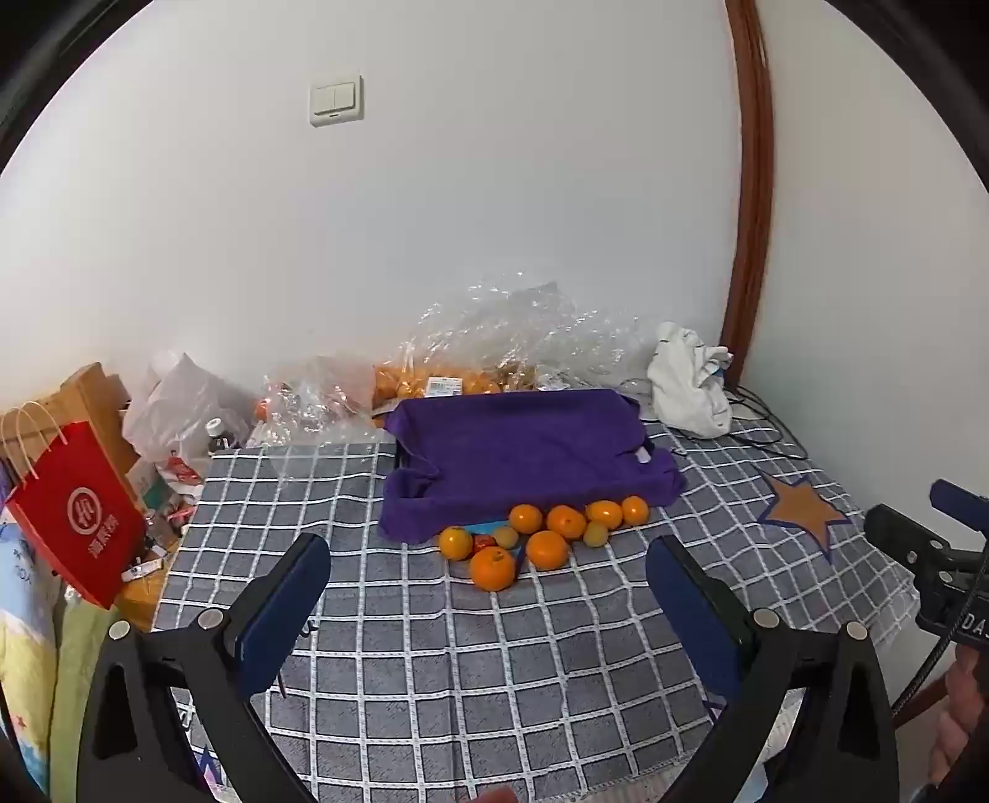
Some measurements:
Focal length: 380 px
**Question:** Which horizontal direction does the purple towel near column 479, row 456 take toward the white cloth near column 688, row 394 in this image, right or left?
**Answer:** Right.

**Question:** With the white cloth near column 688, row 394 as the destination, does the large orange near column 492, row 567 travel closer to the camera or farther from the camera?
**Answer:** Farther.

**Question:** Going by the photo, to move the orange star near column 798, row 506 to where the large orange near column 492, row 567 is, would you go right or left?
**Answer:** Left.

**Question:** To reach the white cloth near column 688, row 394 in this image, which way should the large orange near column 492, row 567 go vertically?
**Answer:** Up.

